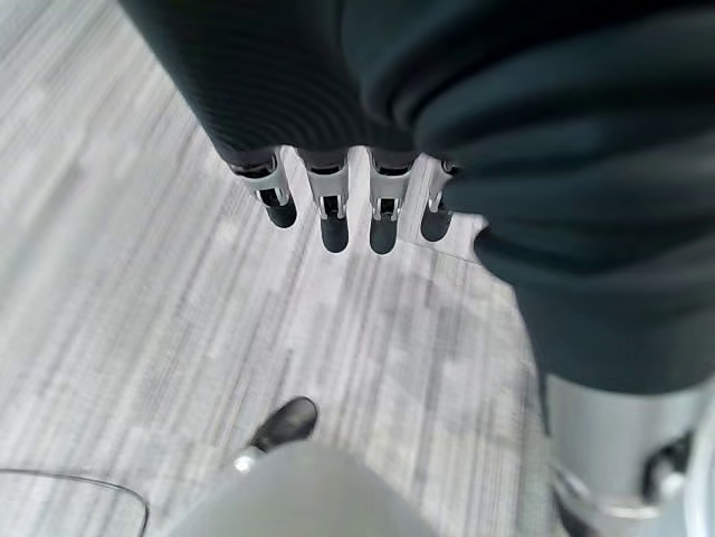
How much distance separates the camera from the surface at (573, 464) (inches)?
5.5 inches
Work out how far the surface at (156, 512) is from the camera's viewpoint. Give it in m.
0.488 meters
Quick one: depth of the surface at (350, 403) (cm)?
55.9 centimeters
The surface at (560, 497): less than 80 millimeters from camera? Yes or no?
no
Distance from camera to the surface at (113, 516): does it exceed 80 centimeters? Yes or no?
no
